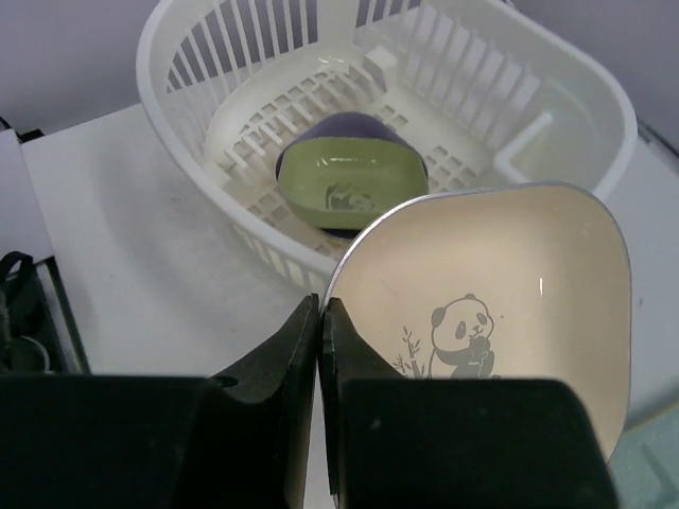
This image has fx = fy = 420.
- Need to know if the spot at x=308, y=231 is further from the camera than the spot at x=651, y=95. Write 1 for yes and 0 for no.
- 0
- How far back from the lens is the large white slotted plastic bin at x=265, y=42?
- 50.6 centimetres.
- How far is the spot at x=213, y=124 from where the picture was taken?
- 49.8 centimetres.
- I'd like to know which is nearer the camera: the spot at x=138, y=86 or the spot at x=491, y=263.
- The spot at x=491, y=263.
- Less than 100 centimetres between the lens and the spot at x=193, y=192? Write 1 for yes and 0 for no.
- 1
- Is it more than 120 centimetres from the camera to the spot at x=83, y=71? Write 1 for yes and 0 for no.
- 0
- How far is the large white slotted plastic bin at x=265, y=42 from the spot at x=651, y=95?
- 51.4 centimetres.
